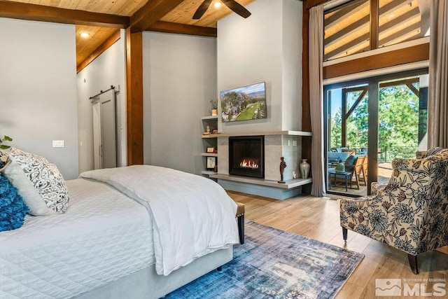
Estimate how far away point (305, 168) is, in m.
4.609
